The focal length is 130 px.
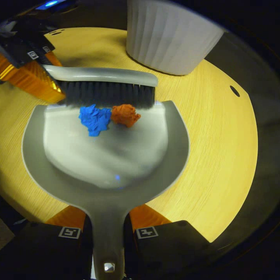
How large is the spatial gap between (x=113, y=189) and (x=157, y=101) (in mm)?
162

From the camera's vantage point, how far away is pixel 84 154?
6.04 inches

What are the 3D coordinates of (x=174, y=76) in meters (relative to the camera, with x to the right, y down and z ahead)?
(0.098, -0.176, 0.272)

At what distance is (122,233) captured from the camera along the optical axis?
73 millimetres

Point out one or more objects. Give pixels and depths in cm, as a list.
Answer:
- dustpan [107, 186]: 14.7 cm

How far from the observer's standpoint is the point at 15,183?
12.0cm

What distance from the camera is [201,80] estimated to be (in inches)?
11.80

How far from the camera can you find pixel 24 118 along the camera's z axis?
159 millimetres

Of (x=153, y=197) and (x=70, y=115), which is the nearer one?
(x=153, y=197)

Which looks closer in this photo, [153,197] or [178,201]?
[153,197]

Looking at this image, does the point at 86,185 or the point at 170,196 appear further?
the point at 170,196

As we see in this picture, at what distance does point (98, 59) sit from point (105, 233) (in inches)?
14.75

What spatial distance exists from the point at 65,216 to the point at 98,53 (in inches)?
15.89

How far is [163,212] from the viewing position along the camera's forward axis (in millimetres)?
172

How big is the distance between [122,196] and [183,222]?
3.07 inches

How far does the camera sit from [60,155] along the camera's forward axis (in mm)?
143

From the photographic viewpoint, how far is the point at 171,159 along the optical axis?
0.530ft

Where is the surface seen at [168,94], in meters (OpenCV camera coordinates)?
(0.065, -0.107, 0.245)
